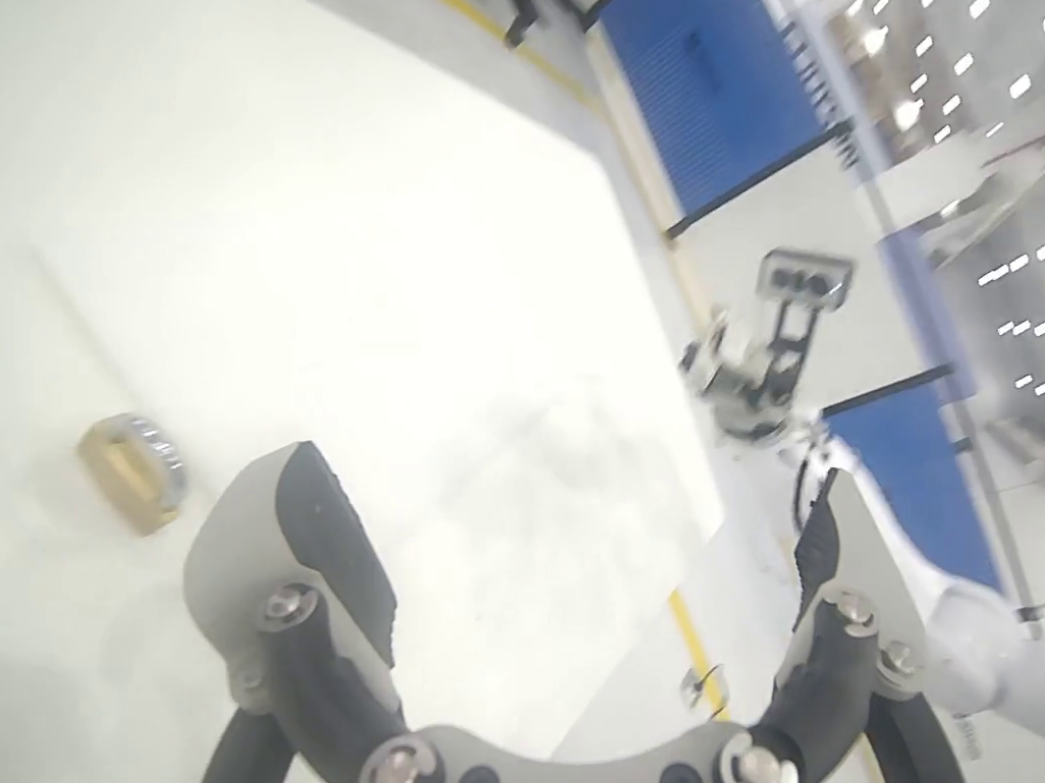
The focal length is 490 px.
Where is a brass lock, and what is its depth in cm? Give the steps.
Location: (131, 471)
Edge pixels: (103, 420), (173, 519)
Size in pixels = √((173 − 103)² + (519 − 420)²) = 121 px
True size ≈ 4.8 cm
Depth = focal length × true size / size in pixels = 490 × 4.8 / 121 = 19.4 cm
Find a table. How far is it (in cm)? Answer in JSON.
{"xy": [323, 272], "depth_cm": 30.1}
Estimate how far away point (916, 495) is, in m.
2.800
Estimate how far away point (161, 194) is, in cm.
23.4
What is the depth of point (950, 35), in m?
4.048
